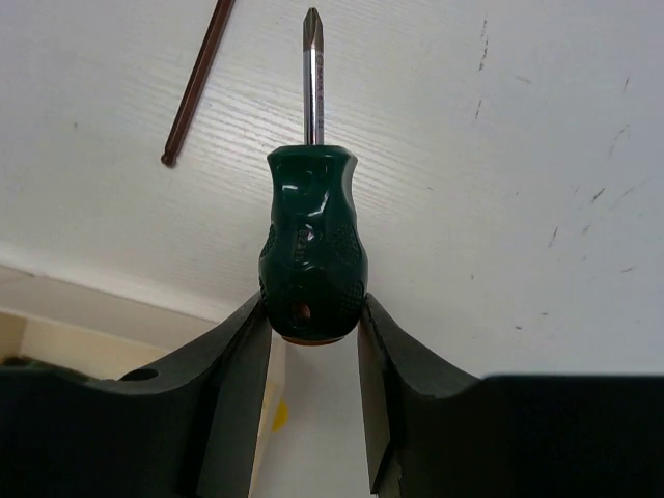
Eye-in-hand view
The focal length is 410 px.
Camera distance of the surface at (541, 329) (centimetres)?
29.4 centimetres
From where this photo was taken, how far away is the surface at (640, 481) (centimetres)?
2.9 centimetres
Can you estimate how far the surface at (640, 481) is from the surface at (415, 83) (centimetres)?
27.7 centimetres
